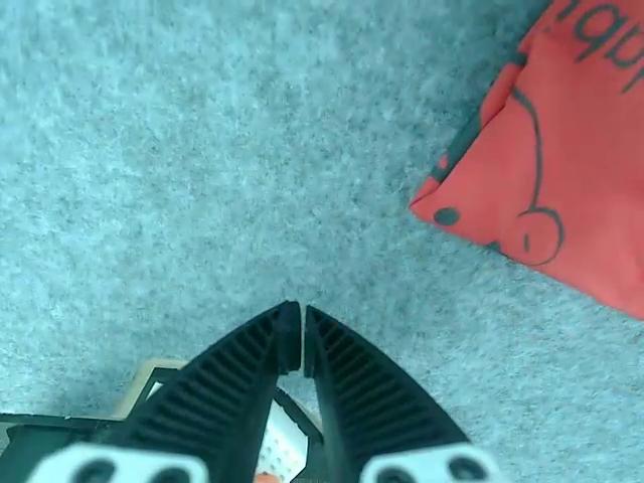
The camera sees the surface at (161, 150) at a depth of 185 millimeters.
As the crow flies, the red shirt seen at (543, 161) to the surface at (94, 316) is 223 millimeters.
From the viewpoint of this photo, the surface at (117, 187) is 196 millimeters away.
A string stretched from the surface at (627, 130) to the surface at (614, 210) would measure 29 millimeters.
The z-distance from the camera to the red shirt seen at (543, 161) is 159 millimeters.
The estimated distance from the surface at (161, 150) to the surface at (298, 59) is 68 millimeters.
The surface at (298, 59) is at a depth of 163 millimeters.
The depth of the surface at (161, 166) is 189 millimeters.
